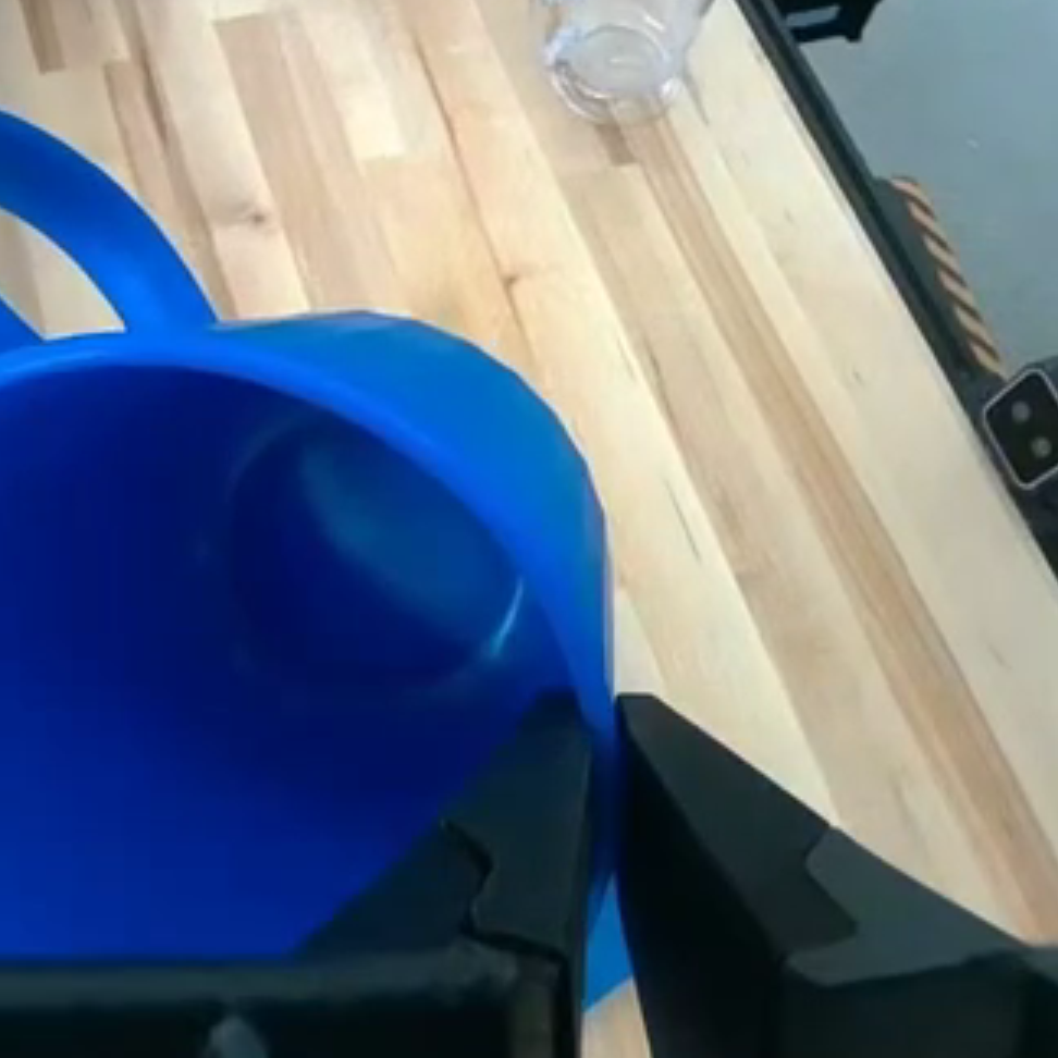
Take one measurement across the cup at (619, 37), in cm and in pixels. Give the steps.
Real size ~ 7.1 cm
Opposite edges: (546, 37), (693, 37)
Apparent size = 693 - 546 = 147 px
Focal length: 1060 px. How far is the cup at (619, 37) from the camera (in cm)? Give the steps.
Distance from the camera = focal length * real size / apparent size = 1060 * 7.1 / 147 = 51.2 cm
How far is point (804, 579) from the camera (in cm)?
45.5
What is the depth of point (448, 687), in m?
0.18
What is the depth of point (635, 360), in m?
0.48
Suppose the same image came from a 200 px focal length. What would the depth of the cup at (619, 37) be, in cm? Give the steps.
Distance from the camera = focal length * real size / apparent size = 200 * 7.1 / 147 = 9.7 cm
